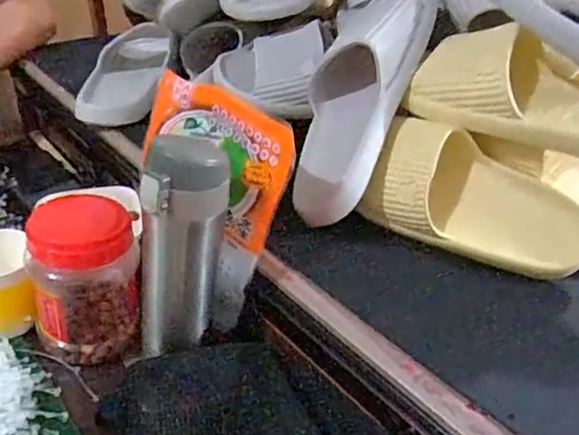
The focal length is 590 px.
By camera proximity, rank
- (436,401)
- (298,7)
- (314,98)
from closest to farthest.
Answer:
(436,401)
(314,98)
(298,7)

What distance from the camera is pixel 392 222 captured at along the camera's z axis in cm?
54.4

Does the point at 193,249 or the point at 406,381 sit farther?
the point at 193,249

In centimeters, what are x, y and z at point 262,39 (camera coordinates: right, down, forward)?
(-3.0, -19.8, 66.0)

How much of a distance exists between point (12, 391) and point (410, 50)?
17.92 inches

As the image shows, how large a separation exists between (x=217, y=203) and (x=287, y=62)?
0.797 ft

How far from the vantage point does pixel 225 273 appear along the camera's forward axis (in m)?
0.531

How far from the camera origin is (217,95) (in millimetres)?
508

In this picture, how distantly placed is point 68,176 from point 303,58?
0.385 meters

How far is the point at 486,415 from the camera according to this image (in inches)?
15.57

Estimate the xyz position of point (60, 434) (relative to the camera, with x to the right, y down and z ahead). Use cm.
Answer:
(-18.6, 17.6, 47.0)

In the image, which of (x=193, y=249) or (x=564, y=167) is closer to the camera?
(x=193, y=249)

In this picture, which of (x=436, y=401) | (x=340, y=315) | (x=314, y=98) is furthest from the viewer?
(x=314, y=98)

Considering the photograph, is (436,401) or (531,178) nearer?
(436,401)

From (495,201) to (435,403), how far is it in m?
0.216

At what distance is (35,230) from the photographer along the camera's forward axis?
18.91 inches

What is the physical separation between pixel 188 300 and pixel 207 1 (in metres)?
0.410

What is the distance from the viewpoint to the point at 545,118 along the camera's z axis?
503 millimetres

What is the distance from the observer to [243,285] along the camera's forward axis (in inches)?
20.73

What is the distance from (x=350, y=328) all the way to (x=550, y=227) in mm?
207

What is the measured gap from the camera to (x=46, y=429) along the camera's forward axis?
47.2 centimetres

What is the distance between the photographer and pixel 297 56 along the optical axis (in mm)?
634

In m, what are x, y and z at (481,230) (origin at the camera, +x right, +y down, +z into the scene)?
(0.178, 0.012, 0.547)
